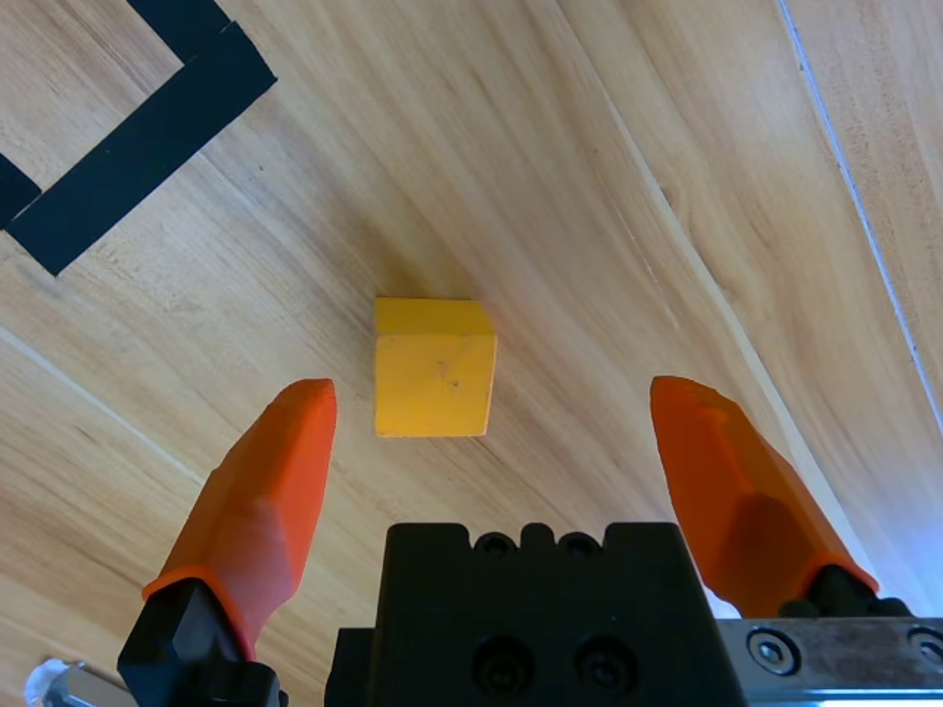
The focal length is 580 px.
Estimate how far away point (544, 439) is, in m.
0.26
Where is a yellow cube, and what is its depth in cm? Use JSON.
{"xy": [432, 368], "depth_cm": 19.2}
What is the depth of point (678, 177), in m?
0.22
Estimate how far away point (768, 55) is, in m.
0.21
